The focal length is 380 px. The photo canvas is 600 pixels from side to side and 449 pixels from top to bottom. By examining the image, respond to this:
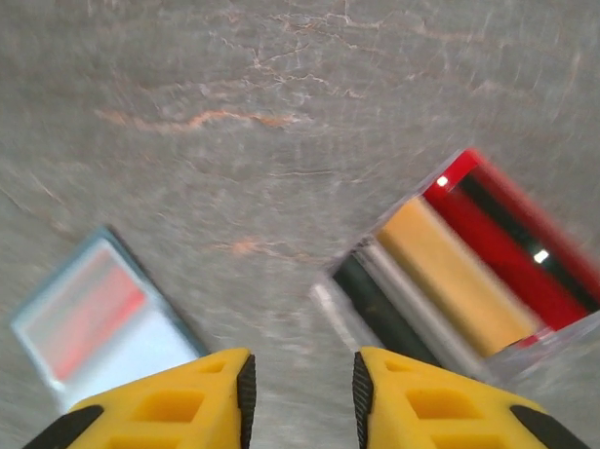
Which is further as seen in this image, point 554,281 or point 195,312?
point 195,312

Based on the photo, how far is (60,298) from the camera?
0.287 m

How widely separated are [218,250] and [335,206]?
0.091 metres

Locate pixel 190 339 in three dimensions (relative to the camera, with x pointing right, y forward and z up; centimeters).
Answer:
(-7.5, 26.3, -7.9)

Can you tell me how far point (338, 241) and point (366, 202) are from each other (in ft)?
0.111

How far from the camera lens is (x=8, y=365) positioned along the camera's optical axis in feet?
0.952

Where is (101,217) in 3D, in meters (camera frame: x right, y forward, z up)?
(-0.158, 0.305, 0.006)

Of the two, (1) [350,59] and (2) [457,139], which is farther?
(1) [350,59]

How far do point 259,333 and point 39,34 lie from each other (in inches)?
14.11

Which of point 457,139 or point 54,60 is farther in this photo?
point 54,60

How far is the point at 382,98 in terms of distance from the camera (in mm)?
282

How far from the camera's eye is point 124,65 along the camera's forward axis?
337 millimetres

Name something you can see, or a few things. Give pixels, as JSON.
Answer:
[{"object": "clear plastic box", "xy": [563, 343]}]

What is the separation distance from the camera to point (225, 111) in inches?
12.02

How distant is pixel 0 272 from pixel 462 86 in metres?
0.391

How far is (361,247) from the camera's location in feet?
0.677

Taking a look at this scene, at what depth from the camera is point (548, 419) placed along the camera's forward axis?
0.195ft

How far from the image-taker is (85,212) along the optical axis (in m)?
0.309
